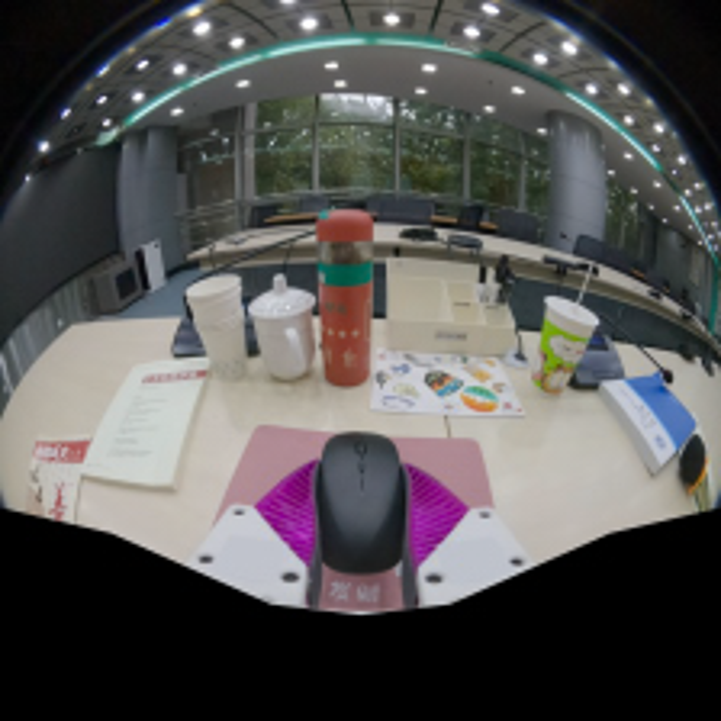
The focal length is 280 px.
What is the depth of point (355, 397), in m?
0.367
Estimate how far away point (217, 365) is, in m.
0.379
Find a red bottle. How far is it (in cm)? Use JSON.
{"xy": [342, 236], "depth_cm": 28.2}
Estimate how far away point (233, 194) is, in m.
4.087
